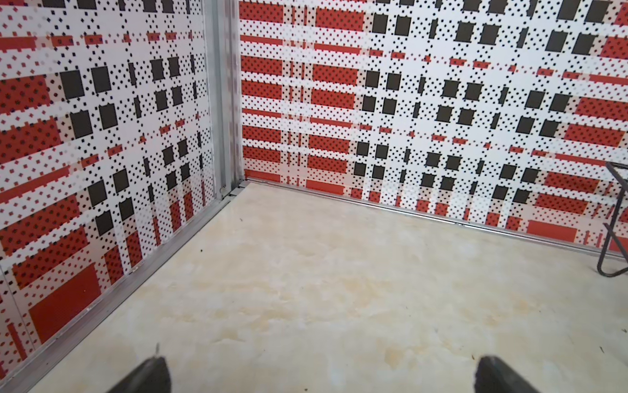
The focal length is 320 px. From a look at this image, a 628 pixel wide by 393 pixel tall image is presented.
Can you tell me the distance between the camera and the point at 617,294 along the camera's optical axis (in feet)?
1.18

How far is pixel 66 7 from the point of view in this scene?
10.78 inches

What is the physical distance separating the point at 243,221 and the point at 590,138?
481 mm

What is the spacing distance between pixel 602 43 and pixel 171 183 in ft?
1.88

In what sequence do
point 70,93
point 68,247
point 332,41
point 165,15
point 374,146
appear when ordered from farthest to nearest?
1. point 374,146
2. point 332,41
3. point 165,15
4. point 68,247
5. point 70,93

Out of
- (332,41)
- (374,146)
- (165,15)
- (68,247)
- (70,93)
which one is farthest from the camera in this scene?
(374,146)

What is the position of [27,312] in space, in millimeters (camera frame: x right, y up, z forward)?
(-251, -95, 291)

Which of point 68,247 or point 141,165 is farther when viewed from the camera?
point 141,165

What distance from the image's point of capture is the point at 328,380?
0.25 metres

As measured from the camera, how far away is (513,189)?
1.598 feet

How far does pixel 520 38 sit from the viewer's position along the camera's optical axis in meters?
0.40

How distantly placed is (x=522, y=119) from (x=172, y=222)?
0.51 meters

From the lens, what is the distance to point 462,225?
0.47 metres

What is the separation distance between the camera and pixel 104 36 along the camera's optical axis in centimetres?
31.2

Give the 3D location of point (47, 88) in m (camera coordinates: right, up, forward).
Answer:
(-0.221, 0.084, 0.272)

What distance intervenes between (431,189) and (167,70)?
1.354ft

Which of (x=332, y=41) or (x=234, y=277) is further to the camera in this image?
(x=332, y=41)

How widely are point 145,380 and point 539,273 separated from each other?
0.43 metres

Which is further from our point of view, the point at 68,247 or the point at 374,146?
the point at 374,146

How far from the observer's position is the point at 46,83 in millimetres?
270

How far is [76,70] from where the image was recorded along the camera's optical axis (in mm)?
293

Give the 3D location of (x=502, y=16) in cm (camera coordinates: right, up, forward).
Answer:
(23.6, 21.1, 39.5)

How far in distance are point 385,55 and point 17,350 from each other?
0.50m
